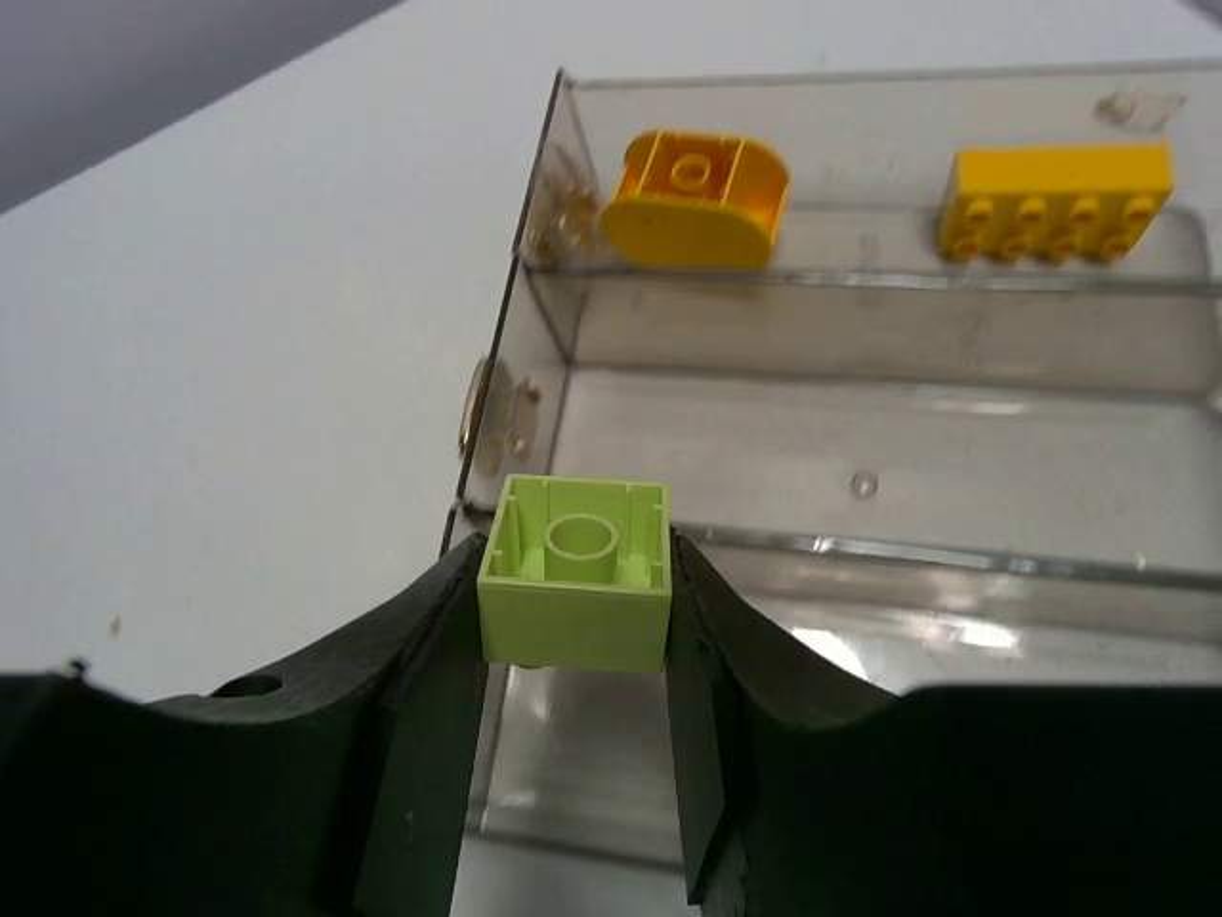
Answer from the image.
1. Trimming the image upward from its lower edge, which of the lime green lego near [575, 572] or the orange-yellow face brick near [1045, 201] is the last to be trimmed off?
The orange-yellow face brick
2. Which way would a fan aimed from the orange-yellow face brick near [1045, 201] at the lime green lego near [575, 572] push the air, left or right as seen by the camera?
Left
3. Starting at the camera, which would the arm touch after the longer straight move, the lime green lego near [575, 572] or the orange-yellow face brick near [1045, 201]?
The orange-yellow face brick
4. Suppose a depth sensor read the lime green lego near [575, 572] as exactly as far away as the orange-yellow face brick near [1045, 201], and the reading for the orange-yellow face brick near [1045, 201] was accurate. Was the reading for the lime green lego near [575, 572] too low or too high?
Too high
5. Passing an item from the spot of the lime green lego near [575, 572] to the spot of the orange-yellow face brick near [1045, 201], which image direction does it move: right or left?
Right
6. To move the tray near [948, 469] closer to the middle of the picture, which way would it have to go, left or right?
Left
